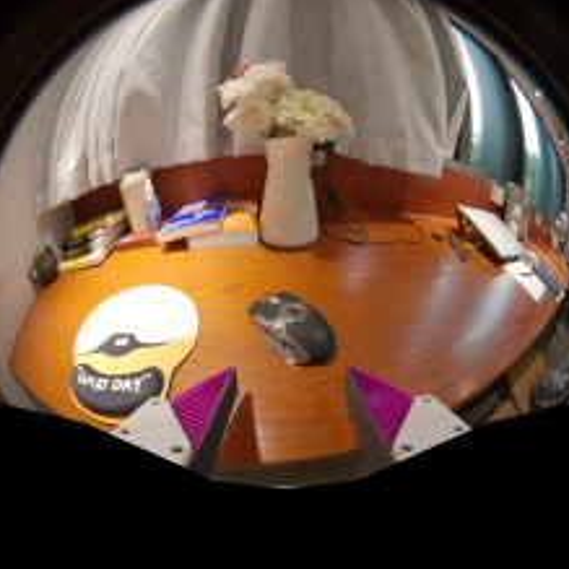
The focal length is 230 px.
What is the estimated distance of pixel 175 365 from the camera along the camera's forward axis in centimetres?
22.8

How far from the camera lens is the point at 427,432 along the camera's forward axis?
0.064m

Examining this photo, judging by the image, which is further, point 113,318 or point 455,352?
point 113,318

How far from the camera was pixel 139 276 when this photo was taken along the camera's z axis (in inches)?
15.00

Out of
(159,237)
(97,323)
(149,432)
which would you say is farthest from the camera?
(159,237)

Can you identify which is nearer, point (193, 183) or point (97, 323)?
point (97, 323)

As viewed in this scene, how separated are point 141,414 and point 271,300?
21.7cm

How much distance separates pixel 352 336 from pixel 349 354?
29mm

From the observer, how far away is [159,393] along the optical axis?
0.629 ft

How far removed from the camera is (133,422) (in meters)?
0.069

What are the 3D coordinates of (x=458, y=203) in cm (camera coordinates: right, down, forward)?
(70.4, -32.4, 66.8)

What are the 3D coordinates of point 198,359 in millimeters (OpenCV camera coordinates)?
(-100, 88, 242)

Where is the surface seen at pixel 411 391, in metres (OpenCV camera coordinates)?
(0.139, 0.117, 0.200)

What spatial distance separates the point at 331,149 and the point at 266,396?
1.655 ft

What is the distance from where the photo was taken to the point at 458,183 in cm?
61.4

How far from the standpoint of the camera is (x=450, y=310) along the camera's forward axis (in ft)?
0.977

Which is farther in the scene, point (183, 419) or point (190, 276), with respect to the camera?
point (190, 276)

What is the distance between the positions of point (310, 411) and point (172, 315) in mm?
224

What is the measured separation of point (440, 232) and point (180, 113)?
0.828 m

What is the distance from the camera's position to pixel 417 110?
0.377 m

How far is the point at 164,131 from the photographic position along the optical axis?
1.335 ft

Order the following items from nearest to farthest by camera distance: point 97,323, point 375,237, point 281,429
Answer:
point 281,429, point 97,323, point 375,237

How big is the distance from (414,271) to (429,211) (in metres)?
0.474
